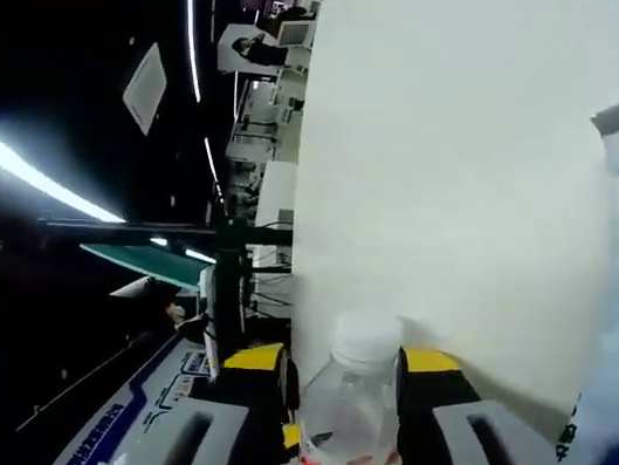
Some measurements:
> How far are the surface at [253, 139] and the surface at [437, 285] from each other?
Roughly 5480 mm.
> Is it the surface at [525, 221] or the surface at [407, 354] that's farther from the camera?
The surface at [407, 354].
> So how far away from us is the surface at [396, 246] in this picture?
Roughly 139 mm.
